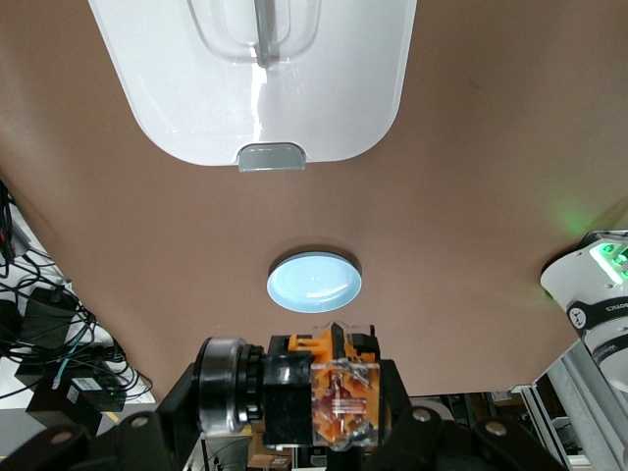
<question>What's the distance between the surface at (400,215) and the surface at (114,381)? Tell me briefly.</question>
<answer>roughly 35.6 inches</answer>
<question>What's the distance between the surface at (374,98) and the surface at (492,198)? Tell me briefly.</question>
<answer>roughly 15.6 inches</answer>
<question>What's the distance between the surface at (356,380) and the surface at (216,47)? Tell me briefly.</question>
<answer>roughly 10.8 inches</answer>
<question>Which is closer to the camera if you compare the surface at (321,306) and the surface at (374,98)? Tell me briefly.</question>
<answer>The surface at (374,98), by the look of it.</answer>
<question>Determine whether the surface at (400,215) is located at a distance greater than 50 inches from the camera. Yes or no?</question>
<answer>no</answer>
<question>When you look at this photo, can you tell me which of the two, the surface at (356,380) or the surface at (492,198), is positioned farther away from the camera that took it? Tell me briefly.</question>
<answer>The surface at (492,198), I'd say.</answer>
<question>Find the distance between the surface at (216,47) and the camera. Tell me briefly.</question>
<answer>11.7 inches, roughly.</answer>
